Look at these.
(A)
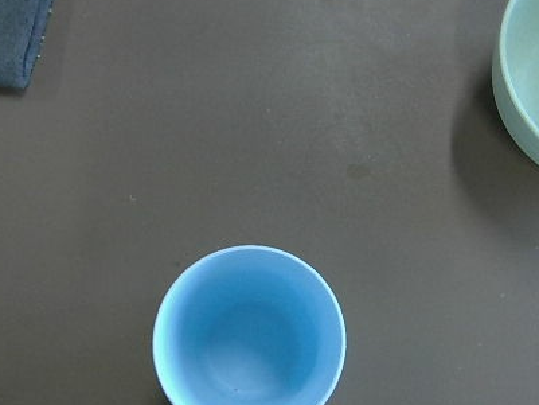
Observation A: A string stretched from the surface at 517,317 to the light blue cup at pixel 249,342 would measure 14.4cm.
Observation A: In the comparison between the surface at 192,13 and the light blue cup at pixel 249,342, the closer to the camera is the light blue cup at pixel 249,342.
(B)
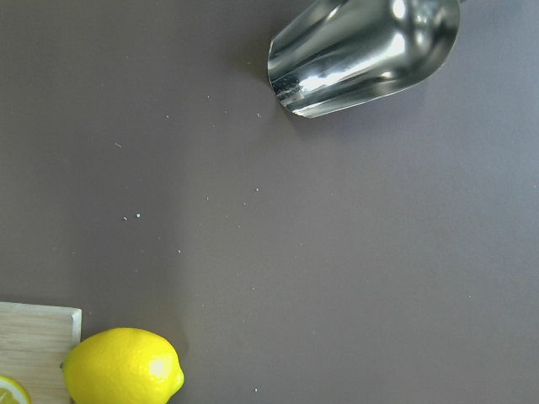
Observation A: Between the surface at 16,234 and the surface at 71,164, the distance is 4.9cm.
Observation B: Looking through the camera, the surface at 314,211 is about 34.4cm away.
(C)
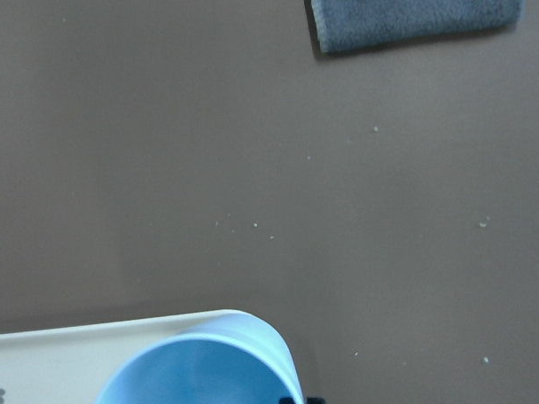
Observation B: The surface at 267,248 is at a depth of 34.4cm.
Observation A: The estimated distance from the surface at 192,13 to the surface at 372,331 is 21.2cm.
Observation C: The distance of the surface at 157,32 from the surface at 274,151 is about 11.7cm.
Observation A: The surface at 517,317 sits 33.2cm from the camera.
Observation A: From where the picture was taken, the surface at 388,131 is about 35.9cm away.
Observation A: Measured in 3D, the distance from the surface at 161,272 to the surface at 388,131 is 15.1cm.
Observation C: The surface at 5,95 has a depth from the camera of 29.1cm.
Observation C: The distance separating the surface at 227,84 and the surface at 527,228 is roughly 20.2cm.
